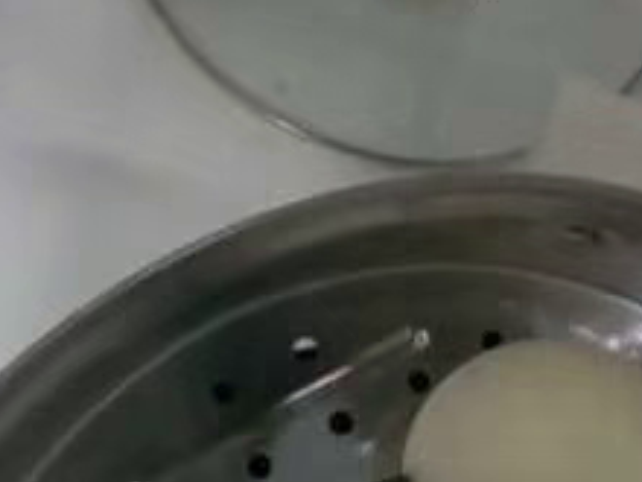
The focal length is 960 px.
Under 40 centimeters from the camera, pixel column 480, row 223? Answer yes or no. yes
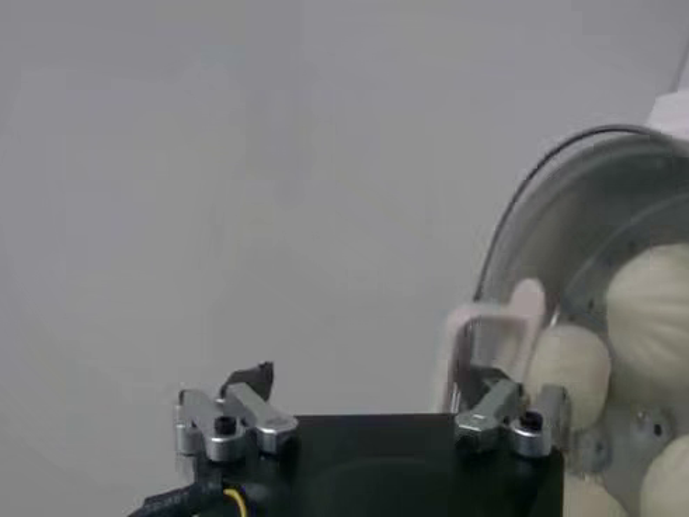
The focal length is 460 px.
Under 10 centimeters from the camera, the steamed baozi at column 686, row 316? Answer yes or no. no
